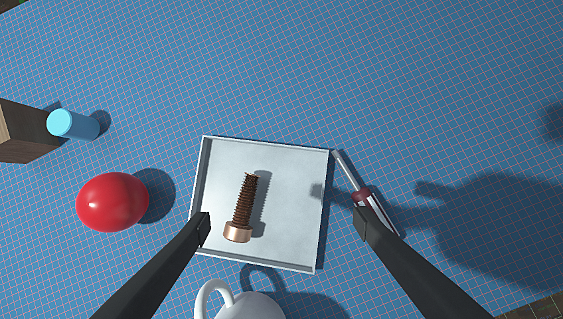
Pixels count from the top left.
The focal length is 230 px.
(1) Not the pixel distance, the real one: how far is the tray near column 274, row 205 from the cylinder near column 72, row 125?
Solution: 10.0 inches
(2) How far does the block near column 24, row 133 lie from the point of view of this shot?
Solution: 11.0 inches
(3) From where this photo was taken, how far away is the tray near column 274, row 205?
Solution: 10.9 inches
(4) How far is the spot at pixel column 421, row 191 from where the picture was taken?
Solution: 10.4 inches
